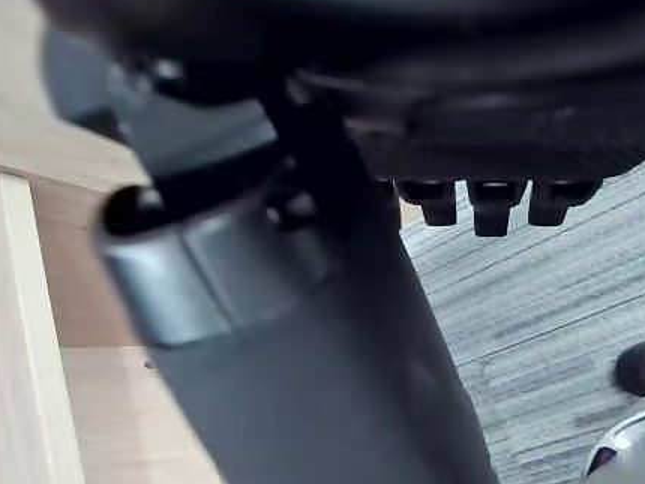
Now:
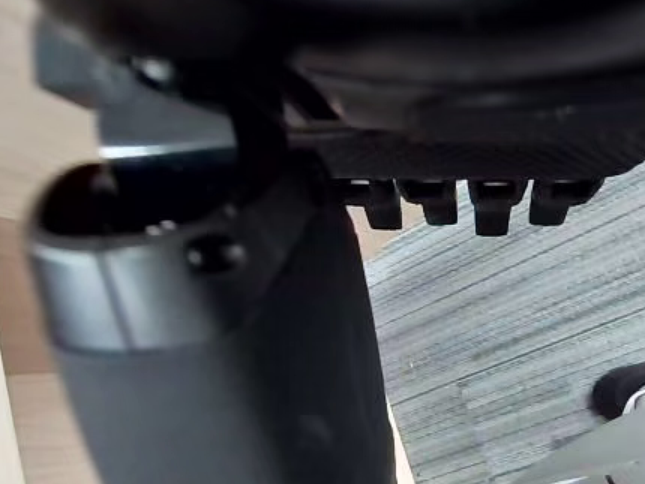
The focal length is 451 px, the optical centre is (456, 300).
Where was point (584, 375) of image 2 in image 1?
[607, 352]
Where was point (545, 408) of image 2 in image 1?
[568, 385]
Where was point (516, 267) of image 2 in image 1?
[539, 246]
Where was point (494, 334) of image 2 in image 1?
[517, 313]
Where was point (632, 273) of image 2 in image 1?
out of view
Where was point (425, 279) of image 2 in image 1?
[448, 259]
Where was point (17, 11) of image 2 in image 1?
out of view
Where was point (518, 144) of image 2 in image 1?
on the gripper
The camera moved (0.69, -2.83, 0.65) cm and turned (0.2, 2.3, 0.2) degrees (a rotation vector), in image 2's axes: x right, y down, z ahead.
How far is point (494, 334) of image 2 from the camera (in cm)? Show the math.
Match in image 1: (517, 313)
Lens distortion: small
Corrected for the turn = (517, 313) rotated by (-0.2, -2.3, -0.2) degrees = (499, 314)
Disparity in y = 314 - 334 = -20 px
Pixels from centre = 314 - 300 = 14 px
Depth = (focal length * move down - pixels from centre * move ahead) / disparity = (451 * (-2.83) - 14 * 0.65) / (-20) = (-1276.33 - 9.1) / (-20) = -1285.43 / (-20) = 64.3 cm
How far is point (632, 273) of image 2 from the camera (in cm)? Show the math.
Match in image 1: out of view, so can't triangulate
Depth by eye ~ 57.1 cm
